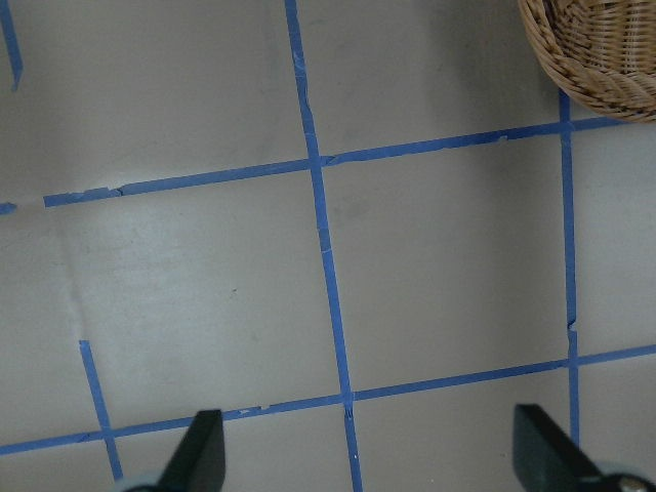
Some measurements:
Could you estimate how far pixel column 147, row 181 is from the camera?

17.0 inches

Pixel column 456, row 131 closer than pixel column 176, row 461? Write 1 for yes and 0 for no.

0

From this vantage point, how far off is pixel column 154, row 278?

17.7 inches

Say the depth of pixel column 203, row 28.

16.1 inches

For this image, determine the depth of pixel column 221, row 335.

18.3 inches

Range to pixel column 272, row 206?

17.4 inches

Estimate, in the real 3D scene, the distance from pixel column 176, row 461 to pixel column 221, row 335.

14.1 inches

